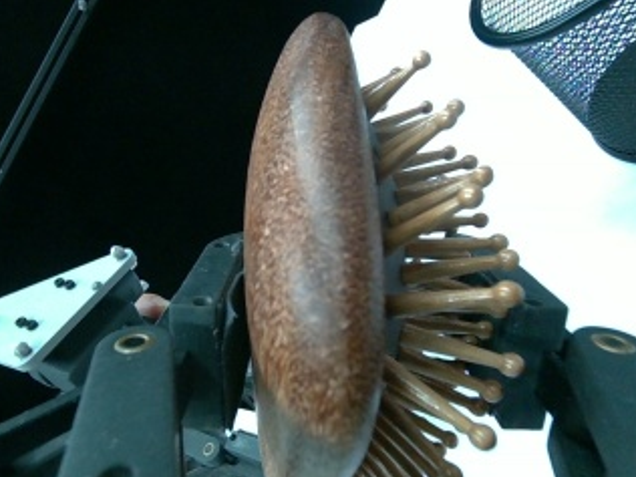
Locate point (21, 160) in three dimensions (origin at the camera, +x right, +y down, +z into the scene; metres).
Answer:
(-0.725, -0.192, 1.049)

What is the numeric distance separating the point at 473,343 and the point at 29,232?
4.118ft

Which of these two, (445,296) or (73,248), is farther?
(73,248)

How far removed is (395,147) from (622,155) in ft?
0.591

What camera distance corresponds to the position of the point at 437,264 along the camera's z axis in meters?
0.081

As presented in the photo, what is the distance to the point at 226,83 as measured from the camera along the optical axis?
1275 mm

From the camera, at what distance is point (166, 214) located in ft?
4.131

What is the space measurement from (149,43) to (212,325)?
1.273 m

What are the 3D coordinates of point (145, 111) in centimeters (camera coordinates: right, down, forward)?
(-46.6, -34.3, 117.3)

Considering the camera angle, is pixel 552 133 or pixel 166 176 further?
pixel 166 176

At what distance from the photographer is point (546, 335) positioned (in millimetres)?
76

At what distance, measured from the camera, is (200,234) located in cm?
132.7

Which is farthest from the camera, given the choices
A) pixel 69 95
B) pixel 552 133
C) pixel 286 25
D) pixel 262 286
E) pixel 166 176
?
pixel 286 25

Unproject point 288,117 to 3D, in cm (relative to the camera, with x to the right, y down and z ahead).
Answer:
(-0.4, -1.8, 6.6)

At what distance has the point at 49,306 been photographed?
187mm

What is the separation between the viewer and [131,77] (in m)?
1.140

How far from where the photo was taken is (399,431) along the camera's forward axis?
75 millimetres

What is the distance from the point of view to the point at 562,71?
0.168 meters

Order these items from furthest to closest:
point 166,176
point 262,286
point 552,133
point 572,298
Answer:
point 166,176
point 552,133
point 572,298
point 262,286

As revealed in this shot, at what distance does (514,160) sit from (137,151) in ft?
3.665

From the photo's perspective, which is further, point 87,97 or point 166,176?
point 166,176

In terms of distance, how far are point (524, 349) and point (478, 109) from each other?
0.891 ft

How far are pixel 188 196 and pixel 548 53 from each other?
1.213 m
